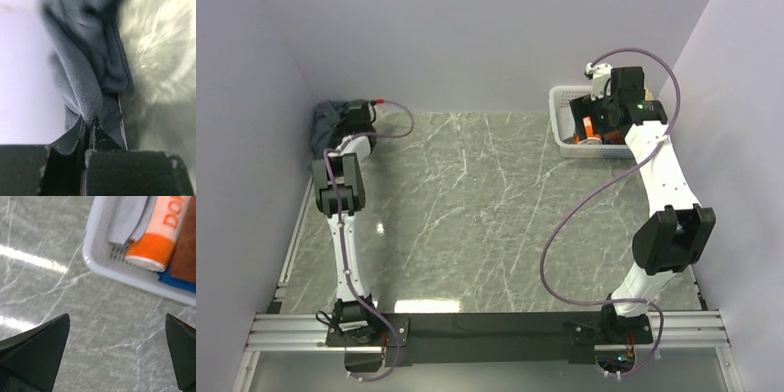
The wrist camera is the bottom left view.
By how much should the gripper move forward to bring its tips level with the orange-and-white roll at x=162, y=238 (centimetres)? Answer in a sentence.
Counting only the direction the gripper points, the orange-and-white roll at x=162, y=238 is ahead of the jaw tips by 19.5 centimetres.
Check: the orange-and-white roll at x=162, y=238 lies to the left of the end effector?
no
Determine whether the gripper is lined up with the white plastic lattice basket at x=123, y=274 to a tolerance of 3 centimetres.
no
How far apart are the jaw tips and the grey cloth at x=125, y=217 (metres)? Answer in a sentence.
The grey cloth at x=125, y=217 is located 0.236 metres from the end effector's fingertips.
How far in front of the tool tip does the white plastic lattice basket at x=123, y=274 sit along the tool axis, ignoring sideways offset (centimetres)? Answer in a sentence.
Along where the gripper points, the separation between its tips and the white plastic lattice basket at x=123, y=274 is 12.9 centimetres.
